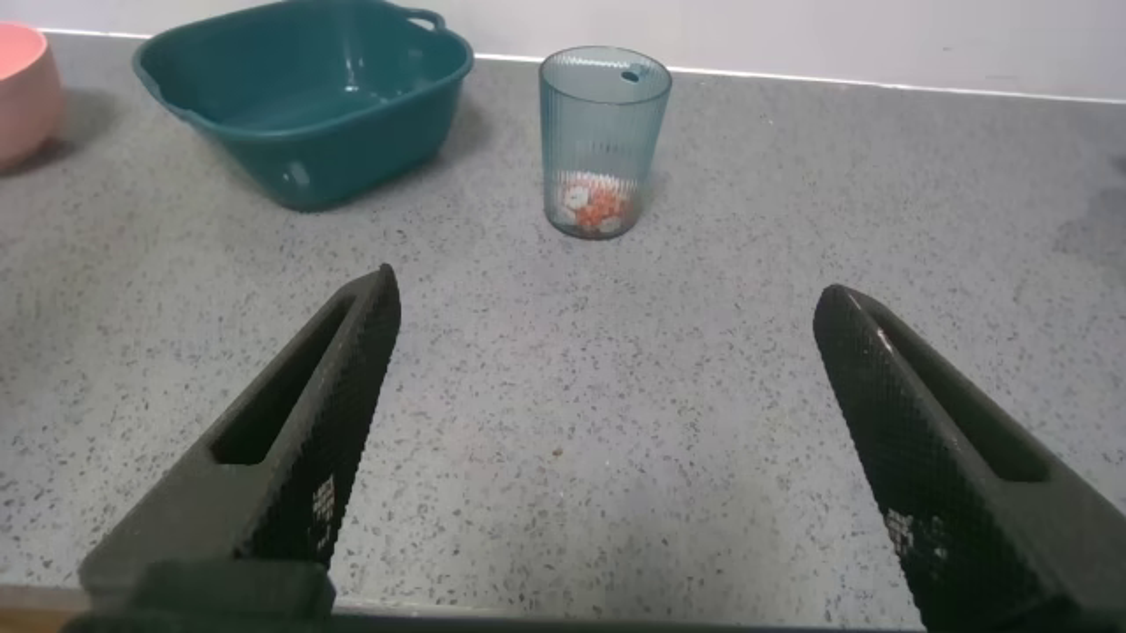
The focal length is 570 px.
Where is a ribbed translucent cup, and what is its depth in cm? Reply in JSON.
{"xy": [604, 85], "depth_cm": 39.8}
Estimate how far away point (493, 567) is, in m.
0.256
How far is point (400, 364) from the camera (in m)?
0.332
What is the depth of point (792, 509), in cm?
28.2
